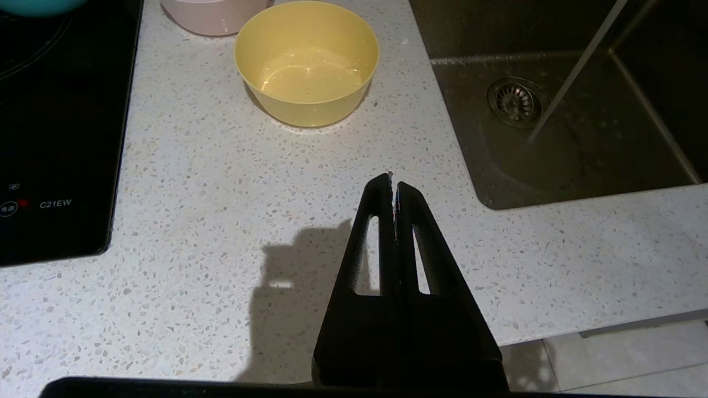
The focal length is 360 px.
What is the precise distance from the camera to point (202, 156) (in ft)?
0.982

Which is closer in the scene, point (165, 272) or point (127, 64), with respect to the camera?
point (165, 272)

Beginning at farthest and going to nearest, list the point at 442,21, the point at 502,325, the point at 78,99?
the point at 442,21 > the point at 78,99 > the point at 502,325

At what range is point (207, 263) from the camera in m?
0.261

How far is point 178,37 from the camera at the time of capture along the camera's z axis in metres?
0.355

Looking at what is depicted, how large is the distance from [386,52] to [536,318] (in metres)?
0.272

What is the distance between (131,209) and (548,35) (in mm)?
720

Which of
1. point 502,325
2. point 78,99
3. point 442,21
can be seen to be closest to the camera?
point 502,325

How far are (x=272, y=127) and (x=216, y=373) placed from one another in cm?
19.7

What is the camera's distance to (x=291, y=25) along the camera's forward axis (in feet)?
1.101

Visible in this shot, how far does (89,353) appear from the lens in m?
0.233

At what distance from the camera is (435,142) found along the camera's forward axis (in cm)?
31.0

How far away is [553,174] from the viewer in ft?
1.843

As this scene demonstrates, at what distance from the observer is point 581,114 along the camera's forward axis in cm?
61.8

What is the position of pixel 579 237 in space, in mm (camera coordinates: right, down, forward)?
(173, 25, 274)

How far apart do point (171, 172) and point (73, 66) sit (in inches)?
6.06

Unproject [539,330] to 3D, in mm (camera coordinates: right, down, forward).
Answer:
(127, 86, 245)

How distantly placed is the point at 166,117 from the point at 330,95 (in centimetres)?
14.6

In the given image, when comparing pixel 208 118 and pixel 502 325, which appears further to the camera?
pixel 208 118

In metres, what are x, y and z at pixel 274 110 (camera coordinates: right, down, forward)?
(-0.066, -0.079, 0.298)

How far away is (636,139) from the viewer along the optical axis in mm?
598

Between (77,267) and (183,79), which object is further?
(183,79)

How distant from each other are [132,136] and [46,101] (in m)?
0.084
